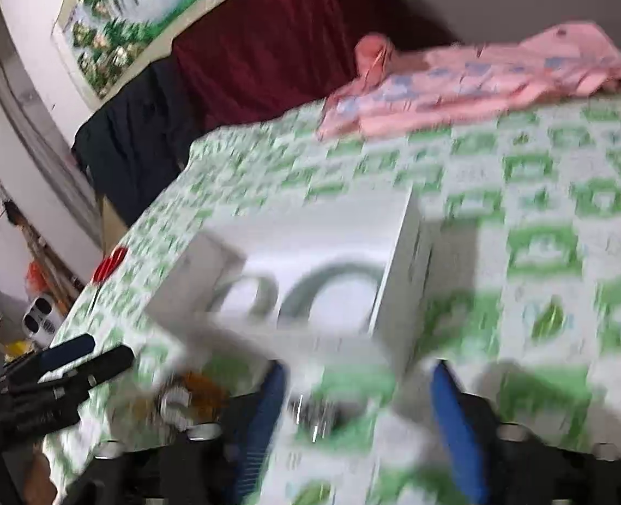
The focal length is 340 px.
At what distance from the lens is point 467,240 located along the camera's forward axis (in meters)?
0.19

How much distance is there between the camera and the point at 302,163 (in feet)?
1.28

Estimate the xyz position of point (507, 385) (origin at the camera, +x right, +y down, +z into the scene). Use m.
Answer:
(0.083, 0.056, 0.116)

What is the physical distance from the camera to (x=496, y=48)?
1.591 feet

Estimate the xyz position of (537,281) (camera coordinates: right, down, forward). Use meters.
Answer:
(0.116, 0.013, 0.144)

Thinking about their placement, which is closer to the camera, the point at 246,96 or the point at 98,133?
the point at 246,96

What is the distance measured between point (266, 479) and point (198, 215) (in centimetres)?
36.4

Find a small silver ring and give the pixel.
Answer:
[314,410]

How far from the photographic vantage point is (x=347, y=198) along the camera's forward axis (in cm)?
20.3

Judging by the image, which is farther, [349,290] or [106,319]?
[106,319]

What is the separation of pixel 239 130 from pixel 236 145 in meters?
0.07

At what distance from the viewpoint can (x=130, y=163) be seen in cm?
91.4

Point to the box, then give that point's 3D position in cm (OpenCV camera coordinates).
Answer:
[407,254], at (4.7, 0.1, 15.9)

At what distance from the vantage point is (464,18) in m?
0.52

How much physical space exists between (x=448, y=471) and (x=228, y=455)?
9.1cm

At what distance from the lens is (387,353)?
13.2 cm

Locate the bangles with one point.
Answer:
(246, 293)

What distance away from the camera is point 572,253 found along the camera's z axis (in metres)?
0.14

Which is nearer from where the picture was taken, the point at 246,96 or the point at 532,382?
the point at 532,382

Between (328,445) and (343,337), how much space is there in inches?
2.15
